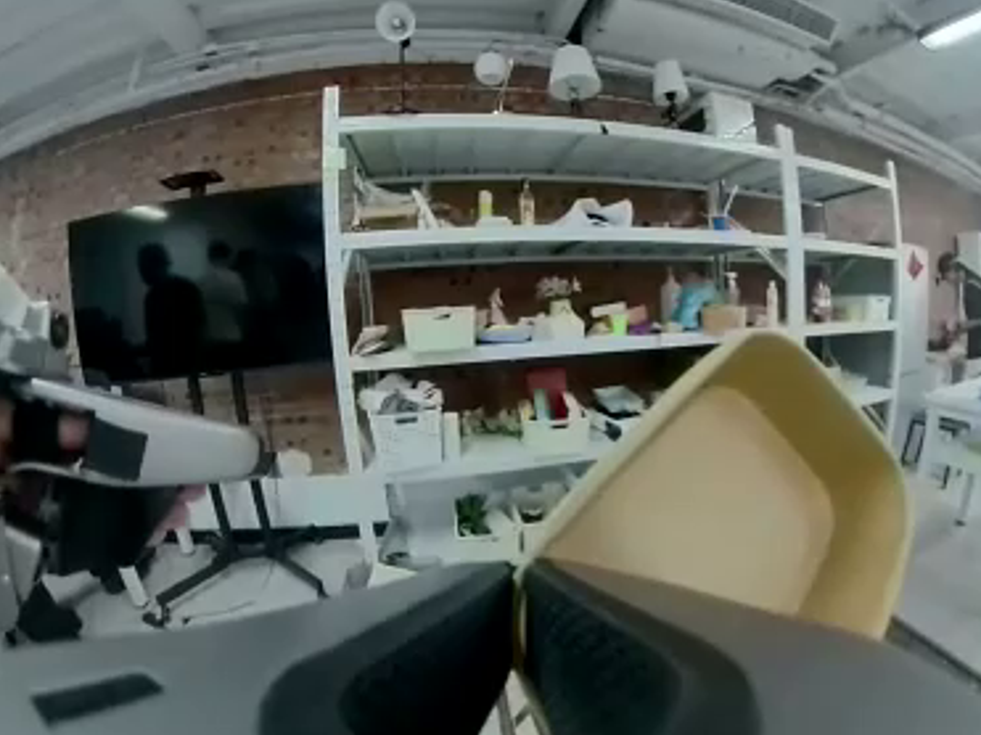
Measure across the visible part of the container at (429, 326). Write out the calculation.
Physical size ≈ 23.2 cm
Edge pixels: (405, 330), (474, 330)
Size in pixels = 474 - 405 = 69 px
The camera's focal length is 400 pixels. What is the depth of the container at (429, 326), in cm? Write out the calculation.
Distance = focal length · physical size / size in pixels = 400 · 23.2 / 69 = 134.5 cm
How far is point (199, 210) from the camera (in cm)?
130.3
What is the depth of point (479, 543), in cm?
150.1
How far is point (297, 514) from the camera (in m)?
1.975
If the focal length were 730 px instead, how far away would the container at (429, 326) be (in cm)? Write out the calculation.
Distance = focal length · physical size / size in pixels = 730 · 23.2 / 69 = 245.4 cm
